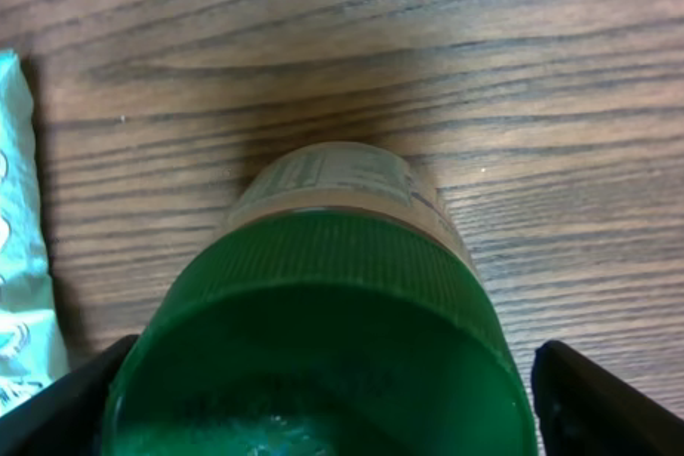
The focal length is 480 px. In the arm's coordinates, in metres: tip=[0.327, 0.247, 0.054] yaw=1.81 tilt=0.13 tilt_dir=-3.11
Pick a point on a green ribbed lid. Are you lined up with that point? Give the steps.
Green ribbed lid: at (322, 347)
Where the gripper would land: (353, 241)
Gap right in the image ~ -0.005 m
Gap up in the image ~ 0.022 m (as if seen from straight overhead; perspective puts the point's pixel below the landing spot)
Image right, in the arm's axes = (cos(yaw), sin(yaw)) = (cos(1.81), sin(1.81)) = (-0.237, 0.972)
Image up, in the arm's axes = (-sin(yaw), cos(yaw)) = (-0.972, -0.237)
Move = gap right * image right + gap up * image up = -0.005 * (-0.237, 0.972) + 0.022 * (-0.972, -0.237) = (-0.020, -0.010) m
Target = tip + move = (0.327, 0.247) + (-0.020, -0.010) = (0.307, 0.237) m
Distance to move = sqrt((-0.020)**2 + (-0.010)**2) = 0.022 m
Lined up (within 0.02 m)? 0.022 >= 0.02, so no
